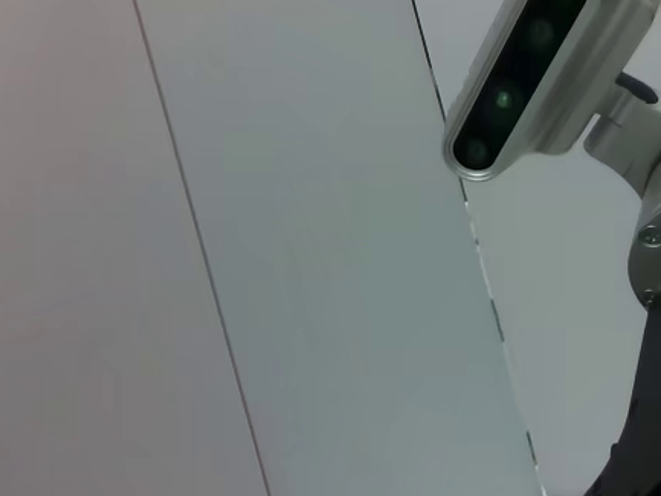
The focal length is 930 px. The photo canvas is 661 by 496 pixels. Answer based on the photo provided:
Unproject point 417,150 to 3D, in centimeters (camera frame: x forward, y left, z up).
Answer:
(85.2, -8.0, 9.0)

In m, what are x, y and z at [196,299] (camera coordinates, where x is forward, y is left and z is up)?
(0.560, 0.080, -0.031)

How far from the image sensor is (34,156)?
0.484 m

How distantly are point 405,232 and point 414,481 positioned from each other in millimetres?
210

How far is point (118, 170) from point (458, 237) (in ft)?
1.410

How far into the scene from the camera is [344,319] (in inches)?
27.16

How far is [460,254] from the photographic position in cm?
88.0

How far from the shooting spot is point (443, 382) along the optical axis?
31.35 inches

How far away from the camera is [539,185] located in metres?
0.878

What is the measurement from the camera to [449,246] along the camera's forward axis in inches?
34.04

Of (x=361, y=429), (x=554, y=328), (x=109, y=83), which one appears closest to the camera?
(x=109, y=83)

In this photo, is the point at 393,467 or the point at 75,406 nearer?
the point at 75,406

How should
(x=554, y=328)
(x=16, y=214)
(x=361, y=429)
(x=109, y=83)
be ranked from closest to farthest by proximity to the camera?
(x=16, y=214) < (x=109, y=83) < (x=361, y=429) < (x=554, y=328)

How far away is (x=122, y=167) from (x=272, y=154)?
147 millimetres

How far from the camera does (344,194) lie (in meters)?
0.728

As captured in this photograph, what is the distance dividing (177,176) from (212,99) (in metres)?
0.072

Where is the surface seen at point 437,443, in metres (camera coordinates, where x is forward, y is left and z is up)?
(0.766, -0.088, -0.162)

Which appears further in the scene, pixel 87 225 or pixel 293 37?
pixel 293 37

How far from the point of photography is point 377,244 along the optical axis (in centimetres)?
75.4

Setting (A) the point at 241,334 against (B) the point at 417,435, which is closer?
(A) the point at 241,334

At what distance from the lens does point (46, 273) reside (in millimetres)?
474

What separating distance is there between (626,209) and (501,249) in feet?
0.411

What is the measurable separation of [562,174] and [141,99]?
0.451 m
